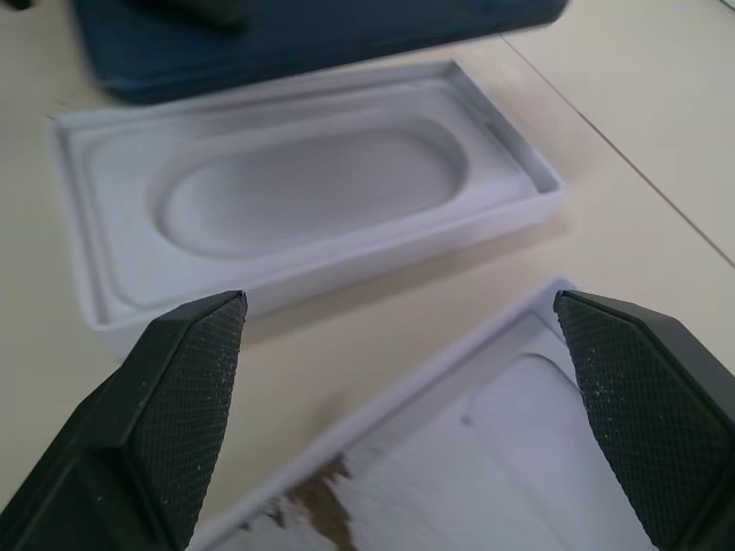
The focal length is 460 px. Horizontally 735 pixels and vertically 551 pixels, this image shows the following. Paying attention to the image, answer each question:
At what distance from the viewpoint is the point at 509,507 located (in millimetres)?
146

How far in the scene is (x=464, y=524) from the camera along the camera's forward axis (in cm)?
14.1

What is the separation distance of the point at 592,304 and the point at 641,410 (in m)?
0.02

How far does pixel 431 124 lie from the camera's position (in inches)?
9.19

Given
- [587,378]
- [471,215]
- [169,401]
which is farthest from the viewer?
[471,215]

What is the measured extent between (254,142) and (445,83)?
115mm

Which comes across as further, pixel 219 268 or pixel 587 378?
pixel 219 268

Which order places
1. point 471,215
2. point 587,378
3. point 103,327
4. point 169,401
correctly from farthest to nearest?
point 471,215 > point 103,327 > point 587,378 > point 169,401

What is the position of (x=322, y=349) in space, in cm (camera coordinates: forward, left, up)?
(16.3, 1.4, -2.7)

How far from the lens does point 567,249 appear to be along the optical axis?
0.683 ft

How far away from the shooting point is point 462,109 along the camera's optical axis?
0.797 ft

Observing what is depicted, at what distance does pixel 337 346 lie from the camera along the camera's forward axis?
16.5 centimetres

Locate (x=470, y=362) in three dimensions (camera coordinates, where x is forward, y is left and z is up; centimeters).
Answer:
(17.1, -4.1, -3.3)

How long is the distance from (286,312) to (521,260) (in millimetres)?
107

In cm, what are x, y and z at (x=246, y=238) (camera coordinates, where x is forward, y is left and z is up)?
(18.0, 4.6, 1.5)

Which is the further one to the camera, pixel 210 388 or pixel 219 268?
pixel 219 268

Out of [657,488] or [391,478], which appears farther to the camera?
[391,478]

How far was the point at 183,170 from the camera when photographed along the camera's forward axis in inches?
7.54

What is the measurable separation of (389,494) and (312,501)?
0.02 m

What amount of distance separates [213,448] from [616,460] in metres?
0.07

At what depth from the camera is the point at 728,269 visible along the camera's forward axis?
0.718 ft

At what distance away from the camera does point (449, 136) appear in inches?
9.02
